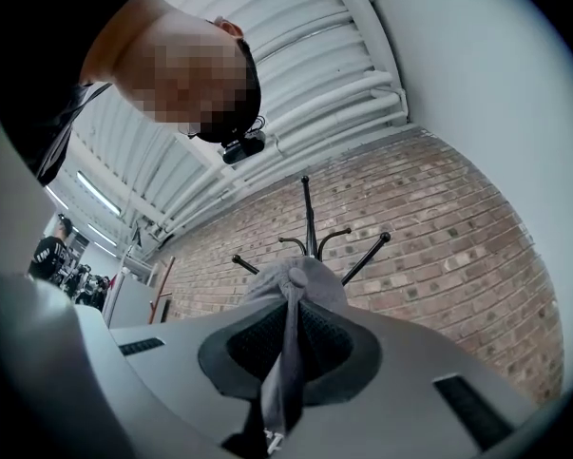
Question: Of the spot at column 221, row 211 and the stand at column 312, row 223, which is a longer way from the camera?
Answer: Probably the spot at column 221, row 211.

Question: distance from camera to the spot at column 342, row 163? Use cm.
Answer: Roughly 98.8 cm from the viewpoint.

Question: what is distance between the spot at column 332, row 93 and the stand at column 312, row 223
Use cm.
Answer: approx 97.1 cm

Question: Distance from the spot at column 307, row 100 to the spot at column 221, row 211? Use cm.
Answer: Roughly 151.9 cm.

